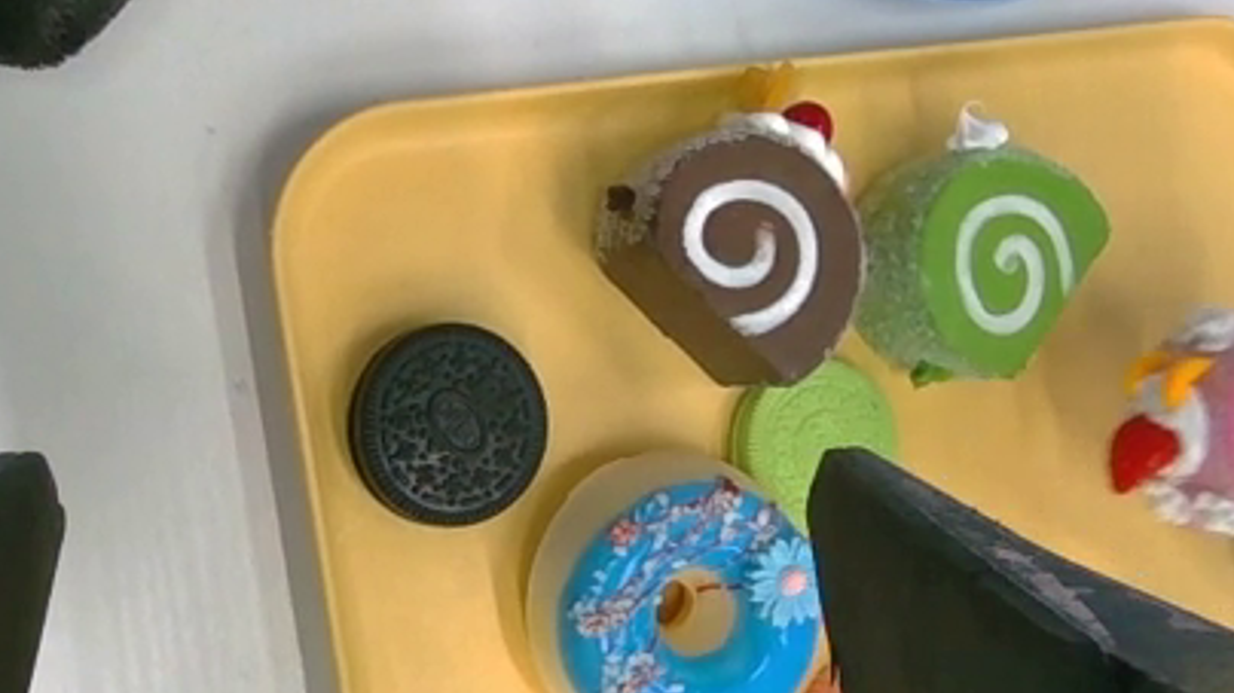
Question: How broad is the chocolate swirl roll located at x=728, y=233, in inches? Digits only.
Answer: 2

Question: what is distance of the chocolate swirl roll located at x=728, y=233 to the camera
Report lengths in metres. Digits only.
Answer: 0.30

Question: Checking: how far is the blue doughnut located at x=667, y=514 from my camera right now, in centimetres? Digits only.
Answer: 29

